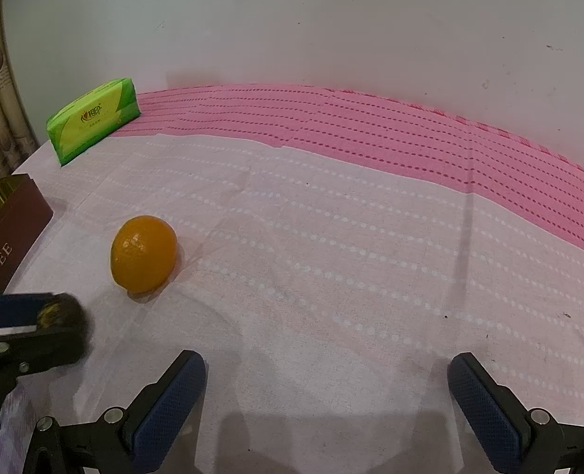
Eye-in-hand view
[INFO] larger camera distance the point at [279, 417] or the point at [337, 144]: the point at [337, 144]
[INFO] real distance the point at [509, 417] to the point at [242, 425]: 9.3 centimeters
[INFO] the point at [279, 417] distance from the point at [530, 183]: 25.1 centimeters
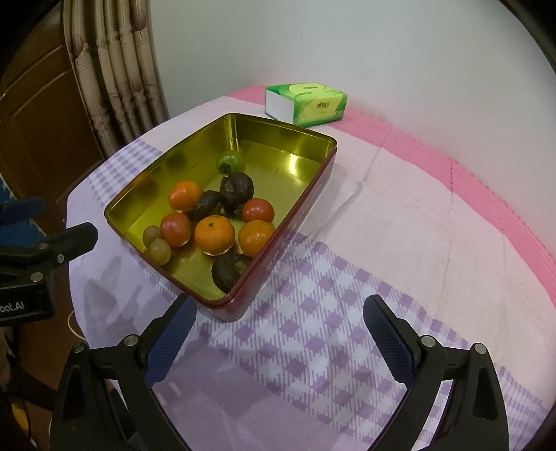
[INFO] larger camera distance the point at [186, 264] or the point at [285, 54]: the point at [285, 54]
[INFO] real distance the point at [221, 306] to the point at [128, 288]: 12.5 centimeters
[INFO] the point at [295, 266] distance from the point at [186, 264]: 10.6 centimeters
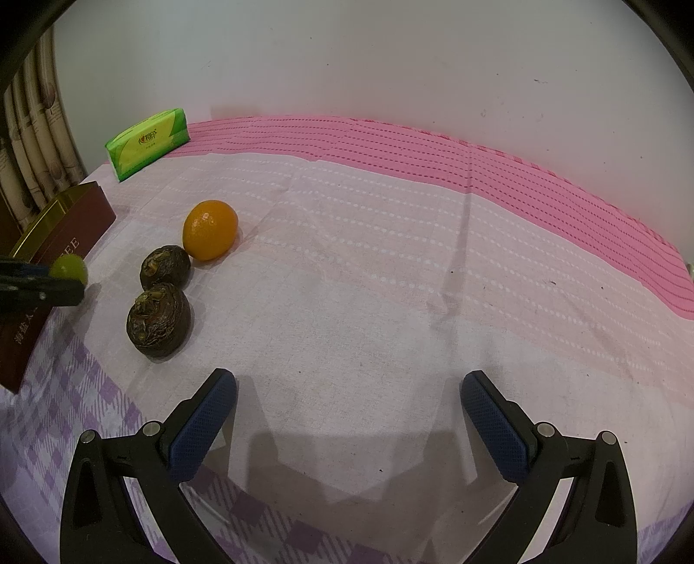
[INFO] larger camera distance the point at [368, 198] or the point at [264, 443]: the point at [368, 198]
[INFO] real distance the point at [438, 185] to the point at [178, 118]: 38.5 centimeters
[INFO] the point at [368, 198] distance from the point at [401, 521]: 20.3 centimeters
